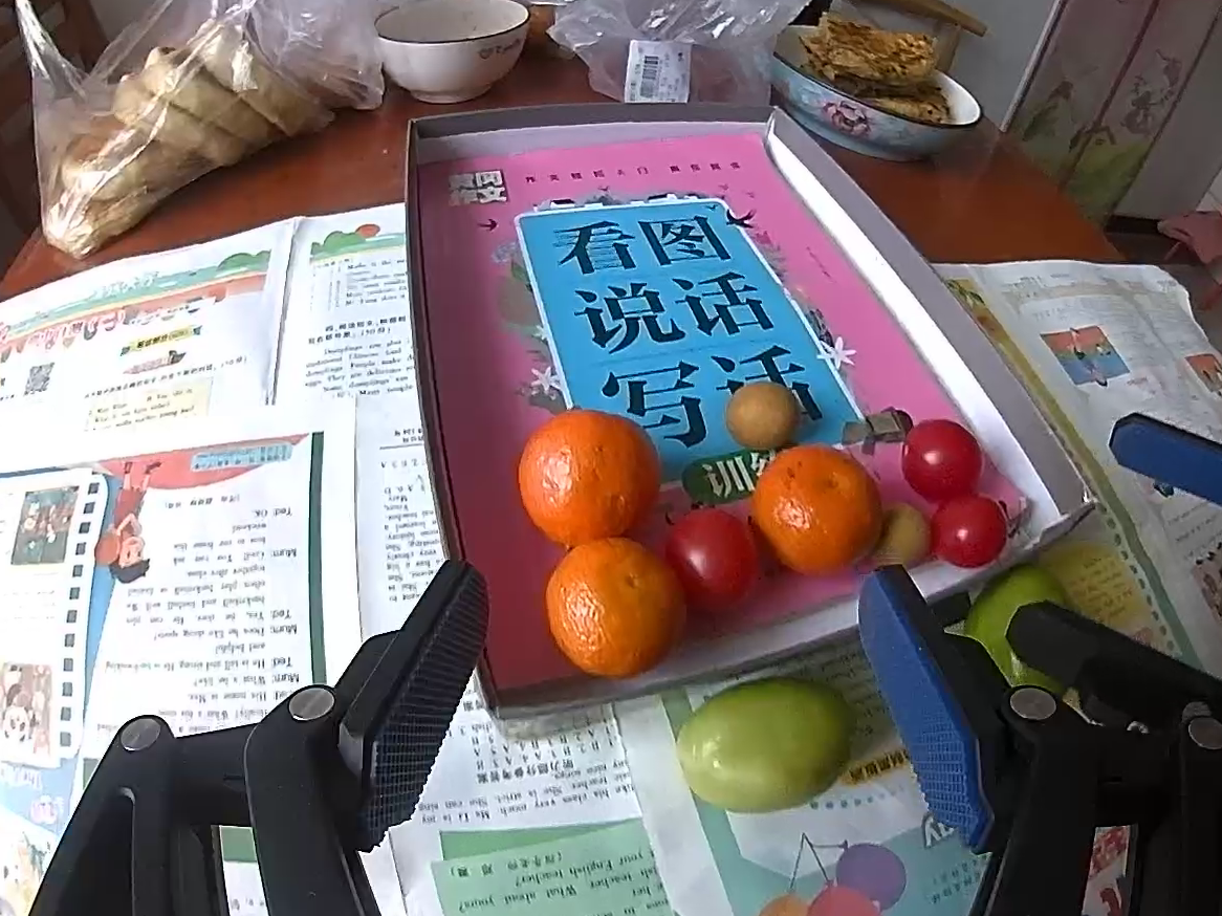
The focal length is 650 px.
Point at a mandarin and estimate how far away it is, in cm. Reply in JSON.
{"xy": [817, 511], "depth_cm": 19.0}
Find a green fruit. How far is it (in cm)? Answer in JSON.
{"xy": [759, 748], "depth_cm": 14.9}
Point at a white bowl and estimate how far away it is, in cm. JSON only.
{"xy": [444, 48], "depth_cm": 34.9}
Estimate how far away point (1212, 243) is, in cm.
194.5
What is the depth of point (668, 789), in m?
0.168
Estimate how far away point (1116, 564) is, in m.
0.247
